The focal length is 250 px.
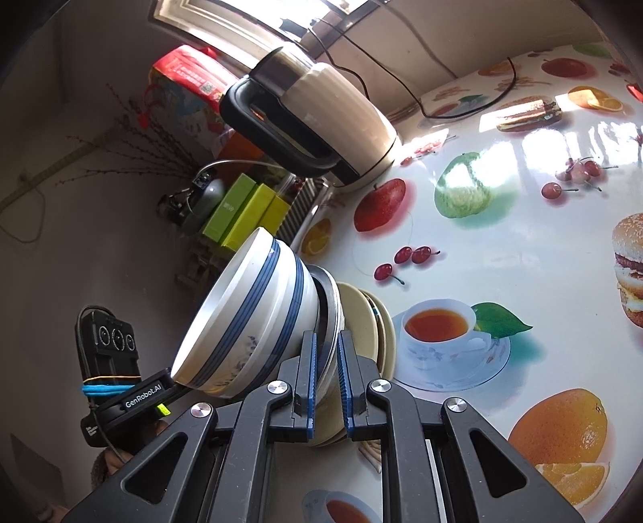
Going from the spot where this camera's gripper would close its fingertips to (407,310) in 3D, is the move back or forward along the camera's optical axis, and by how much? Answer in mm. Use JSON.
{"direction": "forward", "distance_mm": 58}

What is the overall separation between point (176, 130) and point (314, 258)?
0.703 metres

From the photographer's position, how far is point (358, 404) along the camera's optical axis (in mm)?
72

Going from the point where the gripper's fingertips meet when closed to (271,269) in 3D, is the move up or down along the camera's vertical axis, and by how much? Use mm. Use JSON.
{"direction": "up", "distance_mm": 39}

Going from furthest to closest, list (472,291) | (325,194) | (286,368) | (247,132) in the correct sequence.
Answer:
(325,194)
(247,132)
(472,291)
(286,368)

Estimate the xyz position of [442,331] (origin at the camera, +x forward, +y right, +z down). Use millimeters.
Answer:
(154, 84, 40)

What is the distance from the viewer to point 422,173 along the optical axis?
0.835ft

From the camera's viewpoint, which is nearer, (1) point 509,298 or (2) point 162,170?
(1) point 509,298

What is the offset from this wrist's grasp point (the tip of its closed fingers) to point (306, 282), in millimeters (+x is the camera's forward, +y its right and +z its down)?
(3, -9, -32)

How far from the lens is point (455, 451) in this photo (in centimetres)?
4.6

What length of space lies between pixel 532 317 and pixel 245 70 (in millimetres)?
744

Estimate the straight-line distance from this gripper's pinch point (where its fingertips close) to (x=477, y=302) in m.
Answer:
0.106

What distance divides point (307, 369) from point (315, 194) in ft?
1.455

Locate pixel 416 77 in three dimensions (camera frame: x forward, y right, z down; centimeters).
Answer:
(35.5, 19.3, -39.6)

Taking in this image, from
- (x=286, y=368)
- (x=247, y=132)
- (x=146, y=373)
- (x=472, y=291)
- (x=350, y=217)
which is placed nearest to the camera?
(x=286, y=368)

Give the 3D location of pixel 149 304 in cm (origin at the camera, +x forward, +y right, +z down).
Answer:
(85.5, -72.7, 13.1)

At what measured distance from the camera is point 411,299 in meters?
0.189

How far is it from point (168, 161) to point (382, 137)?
0.788 metres

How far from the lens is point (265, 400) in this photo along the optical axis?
2.78 inches

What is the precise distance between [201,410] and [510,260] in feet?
0.624

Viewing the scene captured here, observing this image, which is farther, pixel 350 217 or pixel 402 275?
pixel 350 217

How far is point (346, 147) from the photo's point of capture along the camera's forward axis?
302 mm

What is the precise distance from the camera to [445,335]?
0.493 feet

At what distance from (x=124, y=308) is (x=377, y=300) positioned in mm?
1061

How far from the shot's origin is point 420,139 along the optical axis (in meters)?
0.291

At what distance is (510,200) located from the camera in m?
0.149

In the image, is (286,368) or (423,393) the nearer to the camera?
(286,368)
